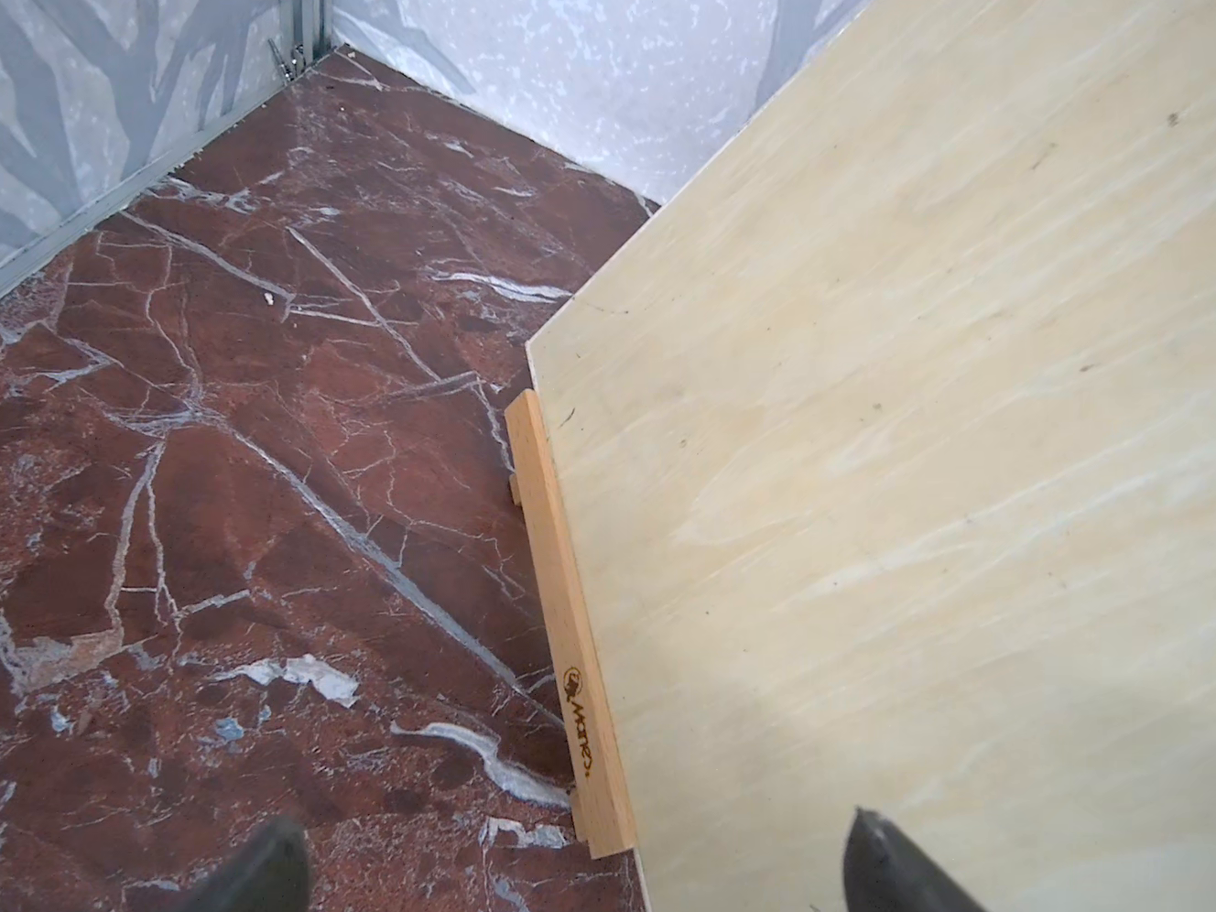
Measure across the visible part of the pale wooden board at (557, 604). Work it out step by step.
Real span ≈ 18.9 cm
Edge pixels: (514, 402), (611, 854)
Span in pixels = √((611 - 514)² + (854 - 402)²) = 462 px
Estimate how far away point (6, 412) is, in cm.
27.4
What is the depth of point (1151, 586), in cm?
14.0
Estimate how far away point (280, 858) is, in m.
0.09
